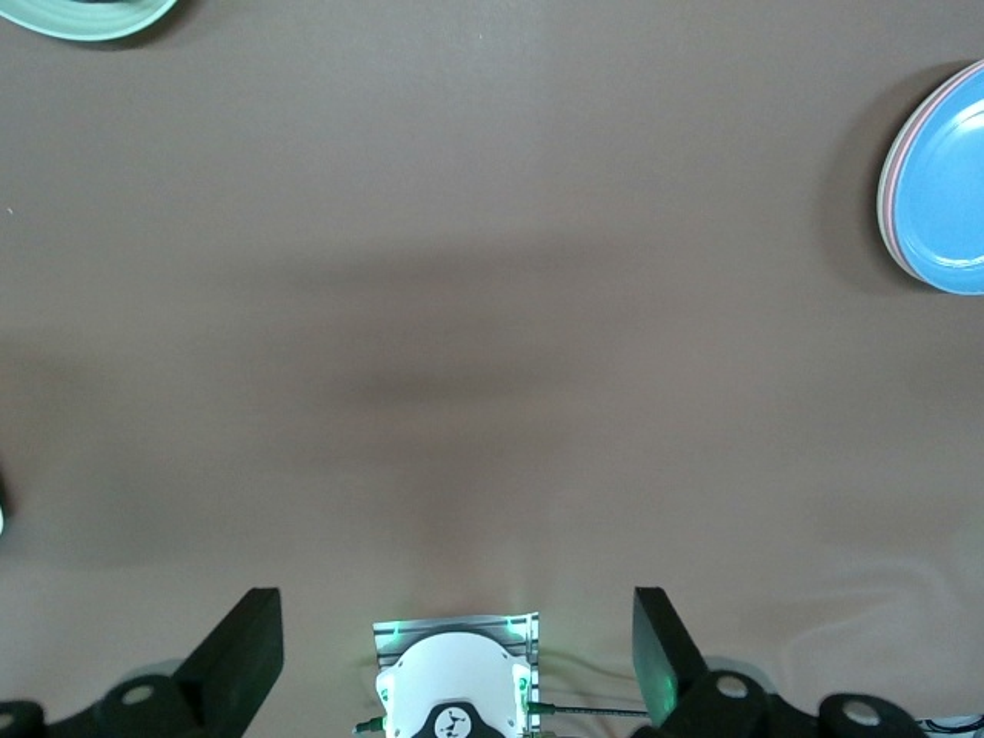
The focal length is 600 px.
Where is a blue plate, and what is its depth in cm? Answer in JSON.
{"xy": [952, 172], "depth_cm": 52.7}
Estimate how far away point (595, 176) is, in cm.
51.1
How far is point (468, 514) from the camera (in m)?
0.638
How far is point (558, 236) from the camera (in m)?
0.528
